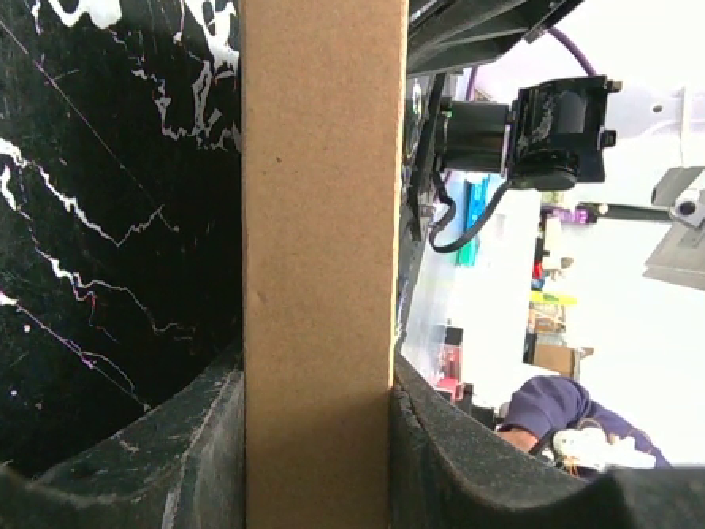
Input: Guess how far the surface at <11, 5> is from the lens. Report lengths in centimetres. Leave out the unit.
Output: 10.4
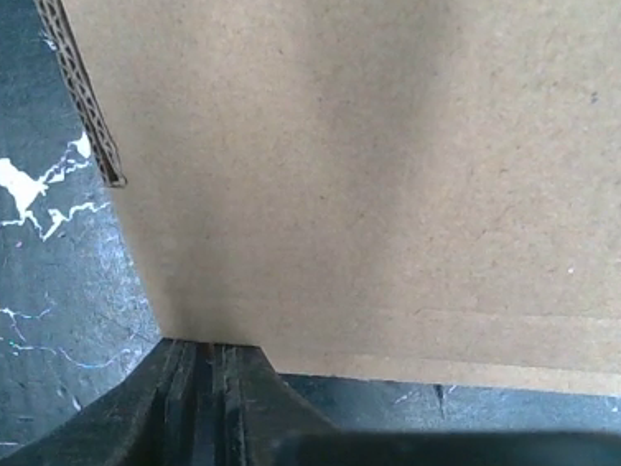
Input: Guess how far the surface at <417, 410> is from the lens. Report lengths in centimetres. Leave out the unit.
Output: 15.8
